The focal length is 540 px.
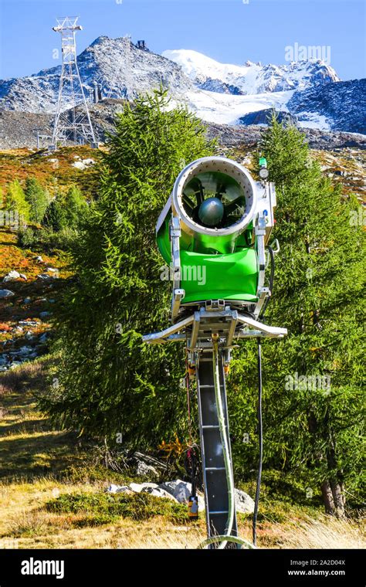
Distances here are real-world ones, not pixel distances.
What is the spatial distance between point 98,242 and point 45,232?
4497 centimetres

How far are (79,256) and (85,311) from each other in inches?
72.9

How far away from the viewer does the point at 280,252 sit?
1353 centimetres

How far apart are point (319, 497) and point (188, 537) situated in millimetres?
7983

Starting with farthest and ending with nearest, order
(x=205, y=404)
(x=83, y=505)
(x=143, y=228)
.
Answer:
1. (x=143, y=228)
2. (x=83, y=505)
3. (x=205, y=404)

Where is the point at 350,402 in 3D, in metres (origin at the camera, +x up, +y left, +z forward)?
(-2.48, -3.82, 12.45)

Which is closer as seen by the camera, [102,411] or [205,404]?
[205,404]

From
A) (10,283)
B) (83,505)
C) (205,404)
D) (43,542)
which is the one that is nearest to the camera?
(205,404)

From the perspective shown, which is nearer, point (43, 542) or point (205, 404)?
point (205, 404)

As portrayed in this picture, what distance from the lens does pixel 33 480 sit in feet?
44.3

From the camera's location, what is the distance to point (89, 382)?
13.6m

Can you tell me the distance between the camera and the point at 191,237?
16.5 feet

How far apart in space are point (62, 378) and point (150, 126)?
7.14 metres

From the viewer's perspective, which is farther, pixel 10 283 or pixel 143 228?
pixel 10 283

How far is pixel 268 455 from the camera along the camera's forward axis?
492 inches

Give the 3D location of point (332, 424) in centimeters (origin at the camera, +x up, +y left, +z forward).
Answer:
(-300, -342, 1246)

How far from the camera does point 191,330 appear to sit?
17.1ft

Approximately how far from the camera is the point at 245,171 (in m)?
5.10

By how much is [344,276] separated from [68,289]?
6.98 m

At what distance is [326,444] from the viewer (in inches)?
491

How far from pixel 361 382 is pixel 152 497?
5.51m

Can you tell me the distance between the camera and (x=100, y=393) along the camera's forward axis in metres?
13.5

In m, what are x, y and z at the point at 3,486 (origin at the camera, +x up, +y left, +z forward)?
(-4.61, 4.29, 13.02)
